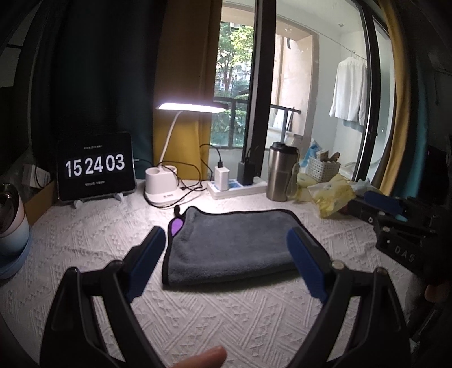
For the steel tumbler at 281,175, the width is 67 mm.
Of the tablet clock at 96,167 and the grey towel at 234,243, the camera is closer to the grey towel.
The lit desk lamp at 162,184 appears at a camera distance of 453 mm.
